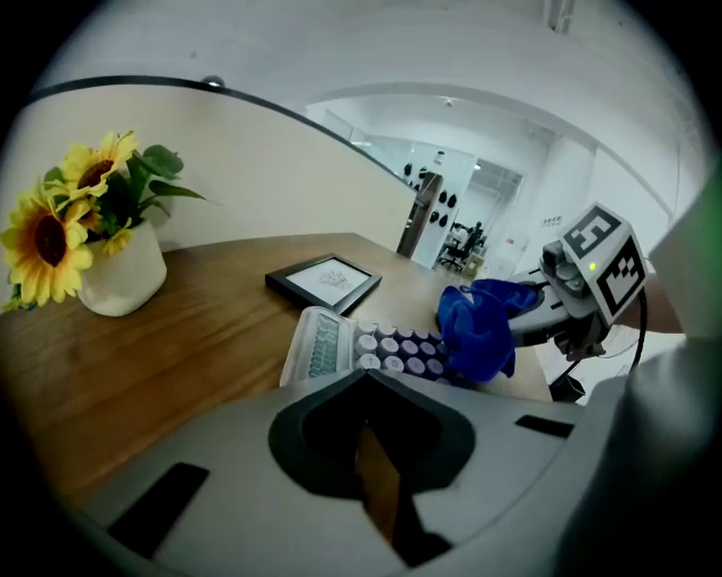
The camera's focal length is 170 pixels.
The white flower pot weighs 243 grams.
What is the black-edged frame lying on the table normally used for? It is normally used to hold and display a picture.
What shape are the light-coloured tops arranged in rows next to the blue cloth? They are round.
If you measured from the camera, would the spot located at <361, 347> or point <433, 140> be closer? The spot located at <361, 347>.
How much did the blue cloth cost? The photo doesn't show what the blue cloth cost, so I can't tell.
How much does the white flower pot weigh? The white flower pot weighs 243 grams.
